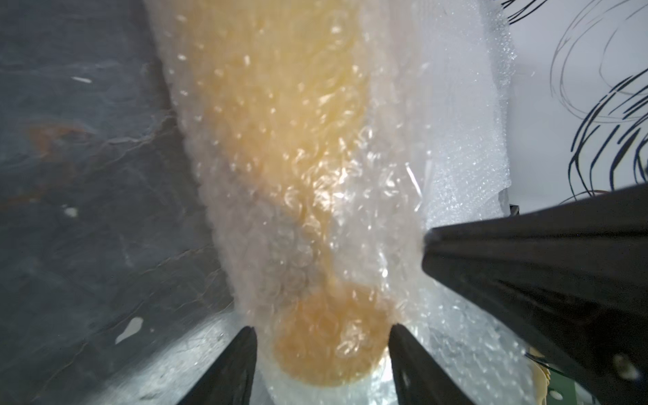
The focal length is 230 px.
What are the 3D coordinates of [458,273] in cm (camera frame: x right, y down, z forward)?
(5.8, 2.9, 9.9)

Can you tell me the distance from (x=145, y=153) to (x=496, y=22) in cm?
63.5

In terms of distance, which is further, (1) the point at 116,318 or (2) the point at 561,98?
(2) the point at 561,98

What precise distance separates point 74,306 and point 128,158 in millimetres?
60

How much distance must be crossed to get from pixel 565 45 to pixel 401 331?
0.620 meters

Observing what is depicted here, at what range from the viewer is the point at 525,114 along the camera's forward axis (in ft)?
1.600

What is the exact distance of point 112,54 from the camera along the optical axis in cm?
9.8

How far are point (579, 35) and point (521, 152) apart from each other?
201 millimetres

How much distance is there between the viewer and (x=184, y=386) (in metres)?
0.112

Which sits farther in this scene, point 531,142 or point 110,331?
point 531,142

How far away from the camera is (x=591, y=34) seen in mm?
400

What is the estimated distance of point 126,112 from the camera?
0.101 m

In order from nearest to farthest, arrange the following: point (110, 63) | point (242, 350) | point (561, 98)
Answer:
point (242, 350), point (110, 63), point (561, 98)

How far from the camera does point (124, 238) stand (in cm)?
10.0

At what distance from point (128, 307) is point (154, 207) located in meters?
0.042

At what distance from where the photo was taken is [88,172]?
93 mm

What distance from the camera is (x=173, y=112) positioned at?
11.2 cm

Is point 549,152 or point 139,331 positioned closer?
point 139,331

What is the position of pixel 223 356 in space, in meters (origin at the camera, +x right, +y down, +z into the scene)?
(-0.033, 0.047, 0.074)

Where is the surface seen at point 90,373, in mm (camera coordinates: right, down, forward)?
(-95, 65, 92)

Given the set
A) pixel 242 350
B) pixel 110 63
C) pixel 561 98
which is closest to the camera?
pixel 242 350

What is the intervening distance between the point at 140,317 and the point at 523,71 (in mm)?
683

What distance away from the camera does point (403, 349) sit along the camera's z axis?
0.079 meters
